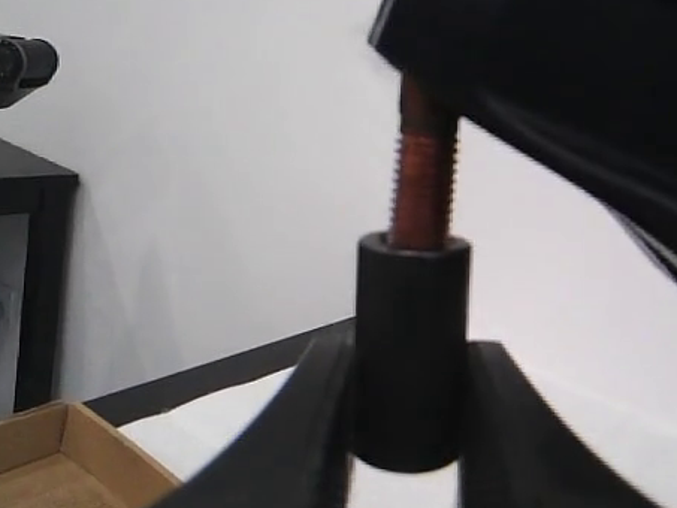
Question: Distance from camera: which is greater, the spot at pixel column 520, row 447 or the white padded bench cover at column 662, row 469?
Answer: white padded bench cover at column 662, row 469

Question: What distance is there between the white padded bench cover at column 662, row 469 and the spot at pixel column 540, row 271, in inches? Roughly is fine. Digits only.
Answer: 10

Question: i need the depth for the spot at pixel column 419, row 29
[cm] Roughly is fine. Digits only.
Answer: 9

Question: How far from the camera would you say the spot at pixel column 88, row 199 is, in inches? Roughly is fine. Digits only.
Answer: 56

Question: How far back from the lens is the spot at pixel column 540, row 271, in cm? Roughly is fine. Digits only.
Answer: 84

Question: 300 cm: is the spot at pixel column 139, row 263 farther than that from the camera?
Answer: no

